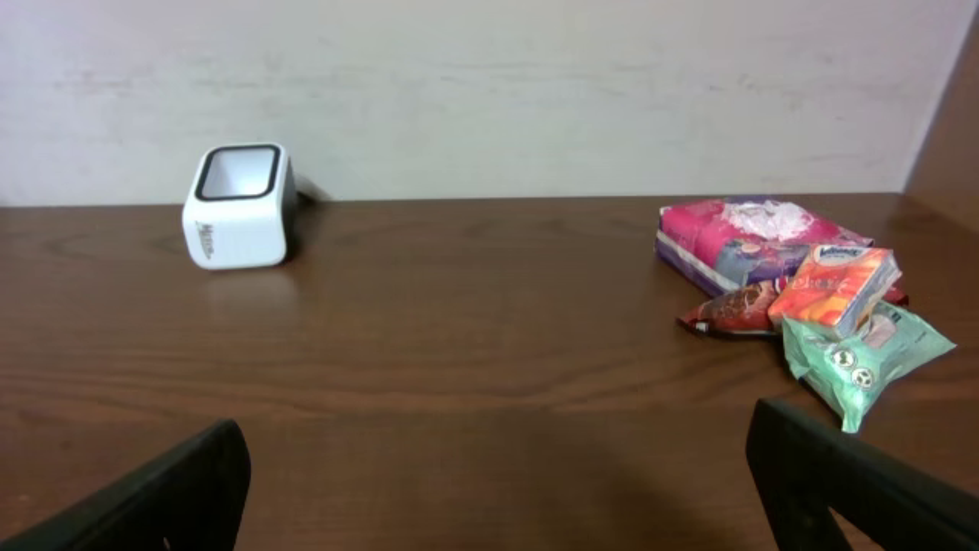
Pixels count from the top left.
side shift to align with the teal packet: right by 23 cm
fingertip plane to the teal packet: 18 cm
